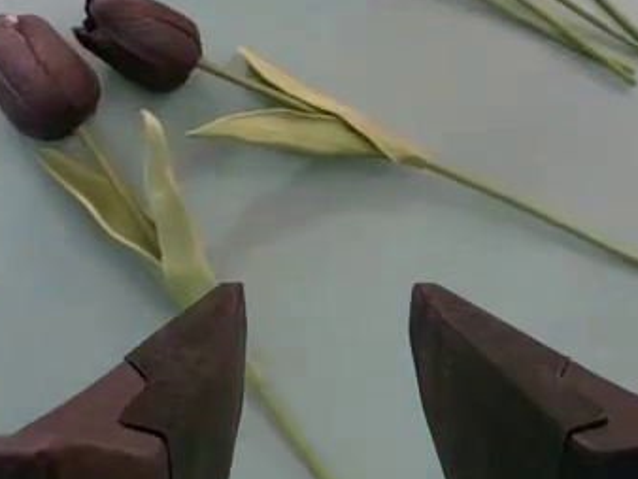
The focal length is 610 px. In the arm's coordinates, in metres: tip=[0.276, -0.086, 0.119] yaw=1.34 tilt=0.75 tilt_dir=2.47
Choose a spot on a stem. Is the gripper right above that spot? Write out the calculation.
Stem: at (306, 453)
Where the gripper would land: (182, 362)
Error right in the image ≈ 0.048 m
Error up in the image ≈ -0.032 m
Image right, in the arm's axes = (cos(yaw), sin(yaw)) = (cos(1.34), sin(1.34)) = (0.229, 0.973)
Image up, in the arm's axes = (-sin(yaw), cos(yaw)) = (-0.973, 0.229)
Move = error right × image right + error up × image up = 0.048 × (0.229, 0.973) + (-0.032) × (-0.973, 0.229) = (0.042, 0.039) m
New position = tip + move = (0.276, -0.086) + (0.042, 0.039) = (0.318, -0.047) m
Length of the move = √(0.042² + 0.039²) = 0.057 m
Lined up (within 0.02 m)? 0.057 ≥ 0.02, so no
